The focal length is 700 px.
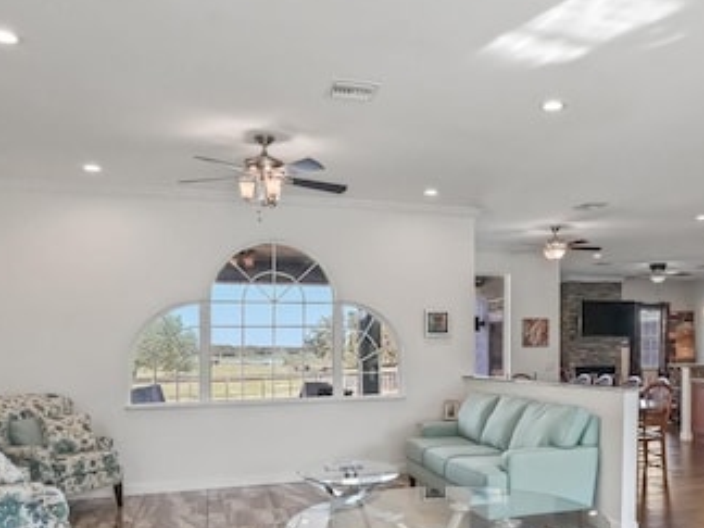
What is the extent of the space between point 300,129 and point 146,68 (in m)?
1.24

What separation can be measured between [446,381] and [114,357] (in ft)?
10.7

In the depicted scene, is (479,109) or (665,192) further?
(665,192)

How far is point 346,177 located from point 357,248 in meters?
1.16

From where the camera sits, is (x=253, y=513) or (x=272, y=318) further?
(x=272, y=318)

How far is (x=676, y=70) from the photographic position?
382 centimetres

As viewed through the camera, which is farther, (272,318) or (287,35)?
(272,318)

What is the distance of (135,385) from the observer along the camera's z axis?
6.91m

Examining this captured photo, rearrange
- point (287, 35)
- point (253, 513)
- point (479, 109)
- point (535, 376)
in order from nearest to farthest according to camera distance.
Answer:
point (287, 35) → point (479, 109) → point (253, 513) → point (535, 376)

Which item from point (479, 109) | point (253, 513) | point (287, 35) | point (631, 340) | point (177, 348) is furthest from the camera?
point (631, 340)

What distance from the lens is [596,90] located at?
4.17 metres

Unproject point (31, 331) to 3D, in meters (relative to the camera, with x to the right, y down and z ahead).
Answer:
(-2.81, 0.64, 6.78)

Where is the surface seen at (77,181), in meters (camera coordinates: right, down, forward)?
(-2.38, -0.69, 6.84)

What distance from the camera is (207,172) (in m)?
6.48

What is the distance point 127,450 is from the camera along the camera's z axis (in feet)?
22.2

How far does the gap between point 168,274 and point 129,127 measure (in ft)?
6.94

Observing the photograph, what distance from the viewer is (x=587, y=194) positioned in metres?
6.88

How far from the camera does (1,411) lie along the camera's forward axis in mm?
6070

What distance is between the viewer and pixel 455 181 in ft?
21.3

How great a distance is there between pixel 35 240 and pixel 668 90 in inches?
216

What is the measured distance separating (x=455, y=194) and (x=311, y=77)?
10.2ft

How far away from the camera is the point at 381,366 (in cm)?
744

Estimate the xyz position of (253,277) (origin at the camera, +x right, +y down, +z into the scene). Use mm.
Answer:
(-945, 157, 7268)
